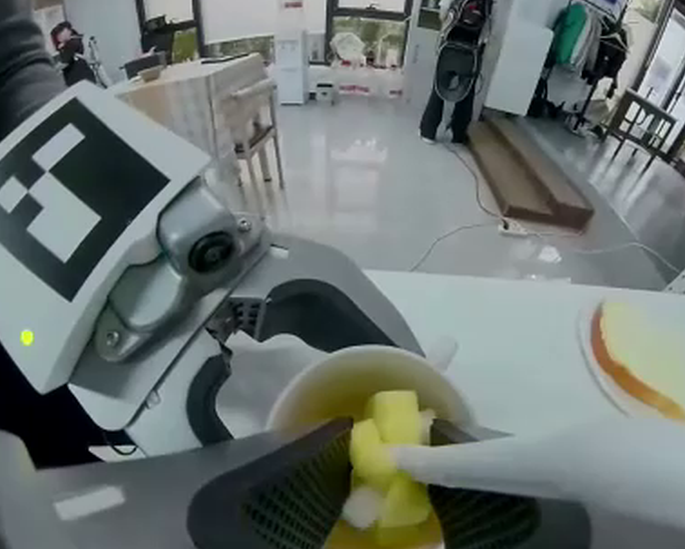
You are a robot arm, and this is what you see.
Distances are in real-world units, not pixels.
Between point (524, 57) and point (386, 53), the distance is 1.53 meters.
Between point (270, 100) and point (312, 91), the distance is 1.89 meters.
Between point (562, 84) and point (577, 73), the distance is 0.23 meters.
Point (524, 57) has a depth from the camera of 1.99 meters.
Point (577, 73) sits 1.91 meters from the camera.
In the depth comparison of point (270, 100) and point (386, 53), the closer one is point (270, 100).
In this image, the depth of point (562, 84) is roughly 2.15 meters.
